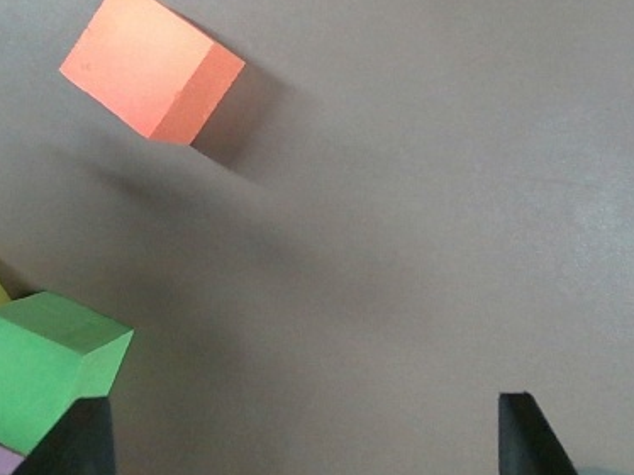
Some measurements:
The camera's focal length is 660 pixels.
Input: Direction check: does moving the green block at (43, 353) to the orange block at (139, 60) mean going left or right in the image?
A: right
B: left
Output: A
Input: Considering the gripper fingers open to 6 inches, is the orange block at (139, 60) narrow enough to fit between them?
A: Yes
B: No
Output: A
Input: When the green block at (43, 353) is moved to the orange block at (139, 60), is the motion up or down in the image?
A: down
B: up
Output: B
